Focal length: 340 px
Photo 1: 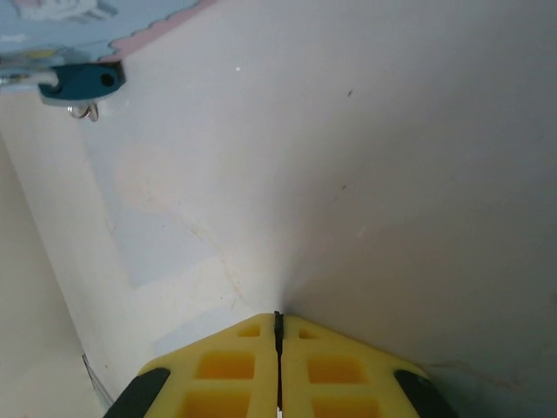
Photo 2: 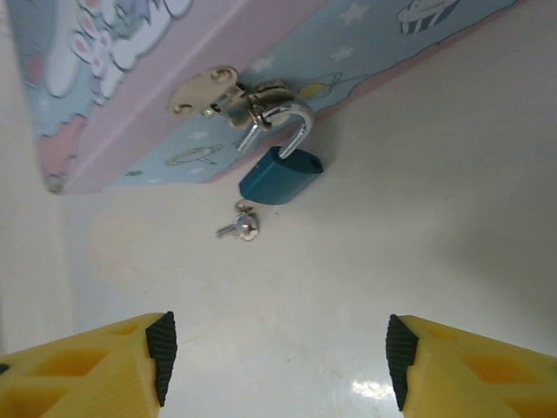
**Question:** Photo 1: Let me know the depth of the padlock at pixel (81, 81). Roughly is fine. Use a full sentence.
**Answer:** Measured from the camera, the padlock at pixel (81, 81) is 123 mm away.

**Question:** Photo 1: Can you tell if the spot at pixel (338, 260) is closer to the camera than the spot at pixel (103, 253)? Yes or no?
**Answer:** yes

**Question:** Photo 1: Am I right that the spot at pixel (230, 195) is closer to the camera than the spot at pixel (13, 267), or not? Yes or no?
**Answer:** yes

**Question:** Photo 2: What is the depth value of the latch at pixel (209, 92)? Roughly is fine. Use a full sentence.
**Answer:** The latch at pixel (209, 92) is at a depth of 88 mm.

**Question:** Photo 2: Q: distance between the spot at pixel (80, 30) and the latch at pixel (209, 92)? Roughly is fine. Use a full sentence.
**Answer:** Taking depth into account, the spot at pixel (80, 30) and the latch at pixel (209, 92) are 49 mm apart.

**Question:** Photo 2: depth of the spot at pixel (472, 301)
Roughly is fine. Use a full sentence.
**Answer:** The distance between the lens and the spot at pixel (472, 301) is 108 mm.

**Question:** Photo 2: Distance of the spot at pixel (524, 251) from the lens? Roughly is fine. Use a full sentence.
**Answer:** From the lens, the spot at pixel (524, 251) is about 99 mm away.

